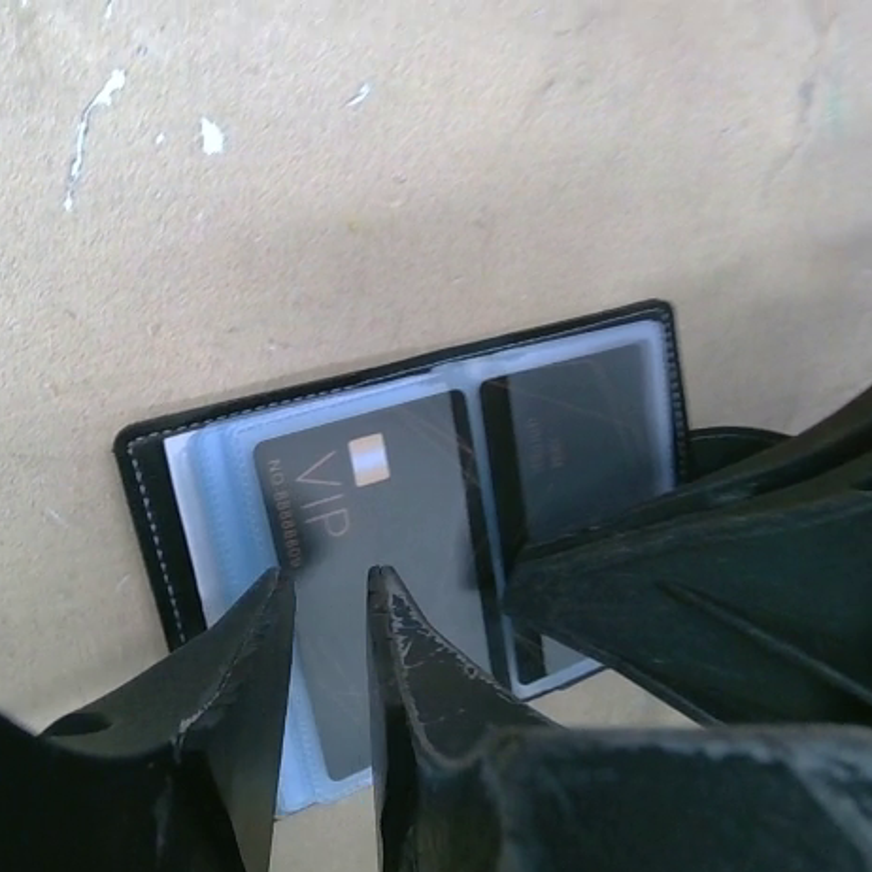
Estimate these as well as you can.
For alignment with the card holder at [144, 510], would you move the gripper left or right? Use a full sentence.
Relative to the end effector, the card holder at [144, 510] falls on the left.
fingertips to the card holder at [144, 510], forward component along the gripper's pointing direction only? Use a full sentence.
The approach-axis offset between the TCP and the card holder at [144, 510] is 17 mm.
